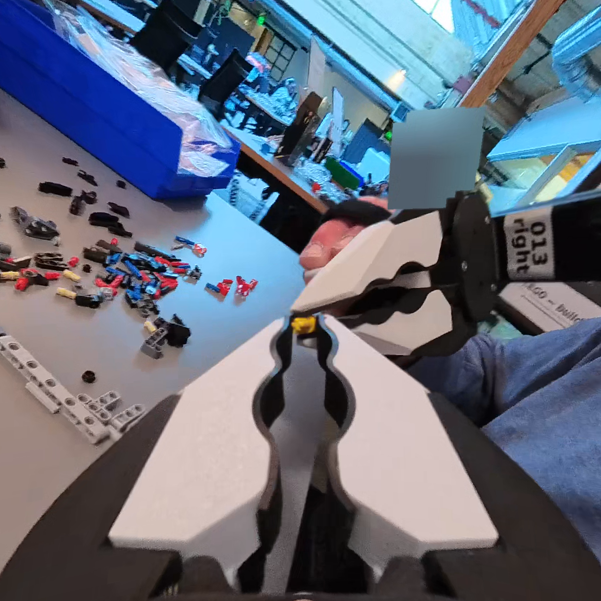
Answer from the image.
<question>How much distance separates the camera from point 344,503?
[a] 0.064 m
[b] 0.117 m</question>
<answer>a</answer>
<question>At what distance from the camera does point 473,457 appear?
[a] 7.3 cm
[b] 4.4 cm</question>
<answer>a</answer>
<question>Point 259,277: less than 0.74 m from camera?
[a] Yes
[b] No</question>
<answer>a</answer>
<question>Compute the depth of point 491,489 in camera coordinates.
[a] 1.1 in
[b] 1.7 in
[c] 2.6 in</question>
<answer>c</answer>
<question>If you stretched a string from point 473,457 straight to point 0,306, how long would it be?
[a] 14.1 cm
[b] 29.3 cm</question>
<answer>b</answer>
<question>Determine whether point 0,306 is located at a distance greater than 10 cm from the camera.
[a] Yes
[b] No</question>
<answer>a</answer>
